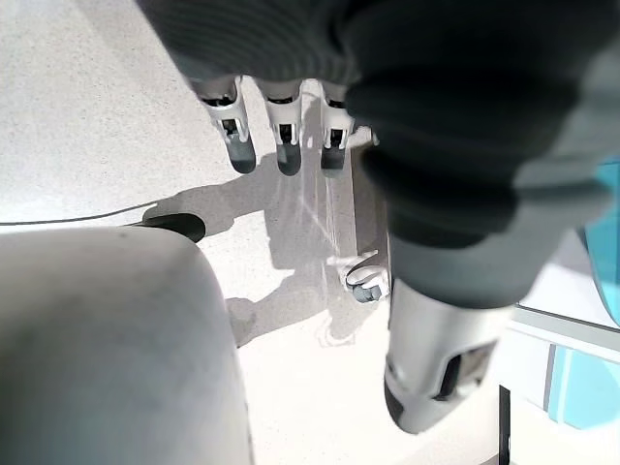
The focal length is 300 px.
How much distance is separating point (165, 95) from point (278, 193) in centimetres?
30.1

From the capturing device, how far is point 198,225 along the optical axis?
2.127 ft

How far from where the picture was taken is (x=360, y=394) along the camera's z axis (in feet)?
2.785

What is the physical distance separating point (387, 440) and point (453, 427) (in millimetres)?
273

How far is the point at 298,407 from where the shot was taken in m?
0.777

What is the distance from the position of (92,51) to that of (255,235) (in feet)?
1.511

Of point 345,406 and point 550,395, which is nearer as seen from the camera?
point 550,395

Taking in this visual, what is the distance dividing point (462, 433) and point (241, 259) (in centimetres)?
97.3

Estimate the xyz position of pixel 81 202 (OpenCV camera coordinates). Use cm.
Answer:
(-42.7, -10.0, 57.2)

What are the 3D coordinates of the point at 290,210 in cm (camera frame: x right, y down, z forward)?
(-3.8, -11.1, 72.4)

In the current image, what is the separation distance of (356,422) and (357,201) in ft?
2.044

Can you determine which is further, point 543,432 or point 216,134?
point 543,432

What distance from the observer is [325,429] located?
2.666 feet

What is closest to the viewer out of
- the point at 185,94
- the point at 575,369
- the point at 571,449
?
the point at 575,369

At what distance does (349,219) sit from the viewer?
2.564 ft

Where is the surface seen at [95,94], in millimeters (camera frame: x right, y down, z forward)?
(-401, -307, 572)

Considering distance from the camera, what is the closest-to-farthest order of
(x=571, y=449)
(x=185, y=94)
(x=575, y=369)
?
1. (x=575, y=369)
2. (x=185, y=94)
3. (x=571, y=449)

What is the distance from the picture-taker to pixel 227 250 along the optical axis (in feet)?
2.235

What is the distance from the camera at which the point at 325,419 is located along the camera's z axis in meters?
0.810

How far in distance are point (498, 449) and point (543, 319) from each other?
1.032 meters

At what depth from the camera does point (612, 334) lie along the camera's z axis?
34.0 centimetres

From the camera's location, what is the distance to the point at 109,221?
1.947 feet
